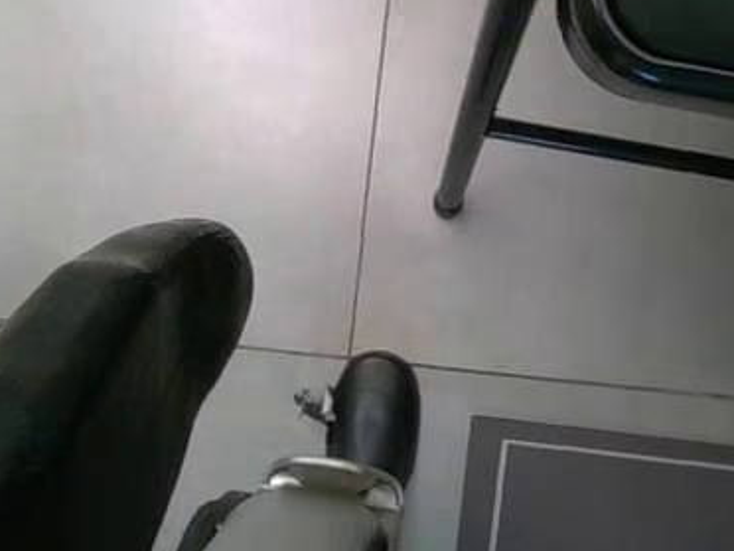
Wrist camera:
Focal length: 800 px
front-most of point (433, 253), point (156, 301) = point (156, 301)
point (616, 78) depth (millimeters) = 264
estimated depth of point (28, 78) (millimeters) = 662
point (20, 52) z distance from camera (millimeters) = 660
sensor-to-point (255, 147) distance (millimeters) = 654
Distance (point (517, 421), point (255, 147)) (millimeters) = 310
